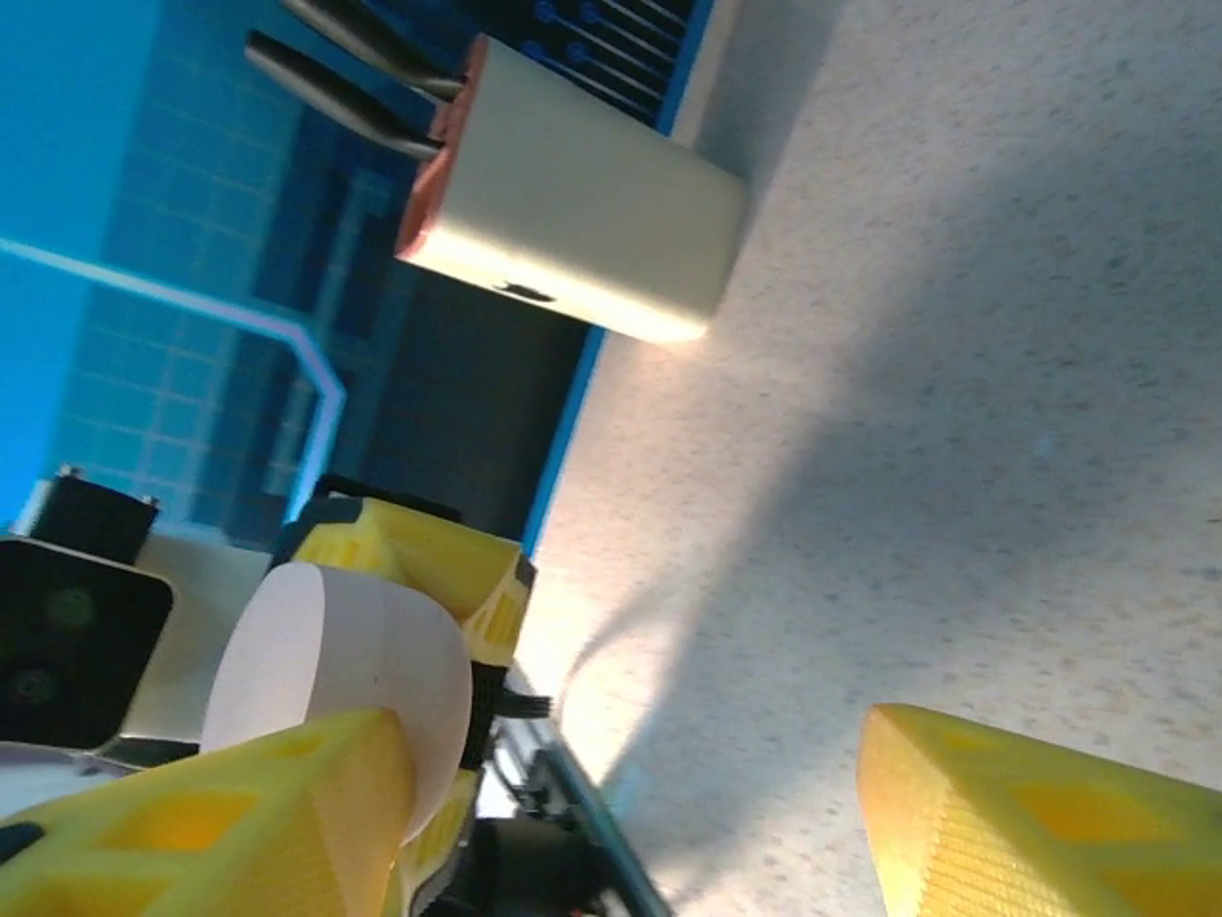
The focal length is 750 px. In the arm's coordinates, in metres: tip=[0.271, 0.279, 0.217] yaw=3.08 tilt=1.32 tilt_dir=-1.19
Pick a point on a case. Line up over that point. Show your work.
Case: pixel (344, 669)
Where the gripper would land: right of the image
Offset right in the image ≈ -0.018 m
Offset up in the image ≈ 0.009 m
Image right, in the arm's axes = (cos(yaw), sin(yaw)) = (cos(3.08), sin(3.08)) = (-0.998, 0.062)
Image up, in the arm's axes = (-sin(yaw), cos(yaw)) = (-0.062, -0.998)
Move = offset right · image right + offset up · image up = -0.018 · (-0.998, 0.062) + 0.009 · (-0.062, -0.998) = (0.017, -0.010) m
Goal = tip + move = (0.271, 0.279) + (0.017, -0.010) = (0.288, 0.269) m
Distance to move = √(0.017² + (-0.010)²) = 0.01972 m
Lined up to begin with (within 0.02 m)? 0.01972 < 0.02, so yes
